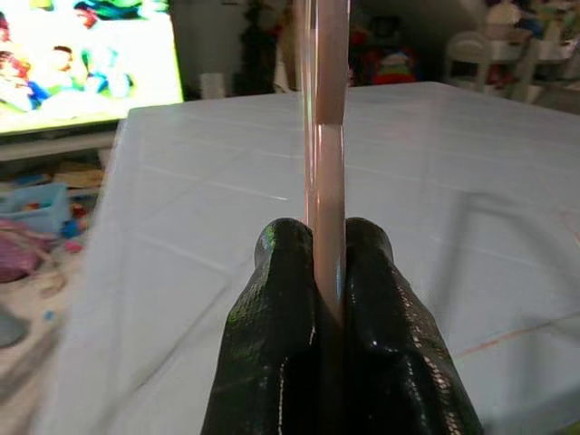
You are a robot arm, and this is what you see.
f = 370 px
[request] Tell me: pixel (469, 333) or the pink bar at (326, 137), which is nearer the camera?
[reply] The pink bar at (326, 137)
[request] Compute the depth of pixel (420, 305) in camera coordinates.
[reply] Roughly 0.067 meters
[request] Work out whether pixel (482, 349) or pixel (129, 140) is the more distant one.
[reply] Pixel (129, 140)
[request] Say the depth of pixel (221, 146).
[reply] Roughly 0.477 meters
[request] What's the camera's distance to pixel (332, 97)?
[reply] Roughly 0.078 meters
